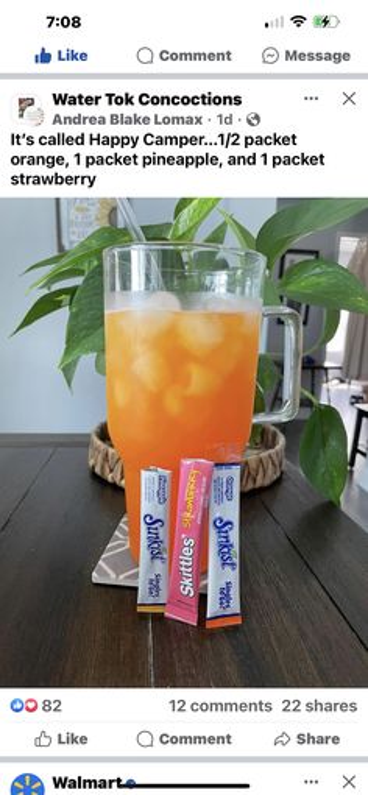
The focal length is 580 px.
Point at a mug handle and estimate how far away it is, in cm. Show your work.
Position in the image: (289, 365)
Opposite edges: (284, 421), (289, 307)
Apparent size = sqrt((289 - 284)^2 + (421 - 307)^2) = 114 px
Real size: about 10.3 cm
Distance from the camera = focal length * real size / apparent size = 580 * 10.3 / 114 = 52.4 cm
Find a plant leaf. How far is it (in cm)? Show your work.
Position in the image: (86, 320)
Opposite edges: (61, 368), (97, 268)
Apparent size = sqrt((97 - 61)^2 + (368 - 268)^2) = 106 px
Real size: about 9.9 cm
Distance from the camera = focal length * real size / apparent size = 580 * 9.9 / 106 = 54.2 cm
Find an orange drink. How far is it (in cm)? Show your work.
Position in the image: (180, 359)
Opposite edges: (136, 558), (192, 247)
Apparent size = sqrt((192 - 136)^2 + (558 - 247)^2) = 316 px
Real size: about 23.7 cm
Distance from the camera = focal length * real size / apparent size = 580 * 23.7 / 316 = 43.5 cm
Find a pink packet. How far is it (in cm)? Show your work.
Position in the image: (189, 540)
Opposite edges: (181, 619), (195, 459)
Apparent size = sqrt((195 - 181)^2 + (619 - 459)^2) = 161 px
Real size: about 11.1 cm
Distance from the camera = focal length * real size / apparent size = 580 * 11.1 / 161 = 40.0 cm
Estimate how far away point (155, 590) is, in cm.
40.9
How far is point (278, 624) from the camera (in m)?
0.398
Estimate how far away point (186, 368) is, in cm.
43.0
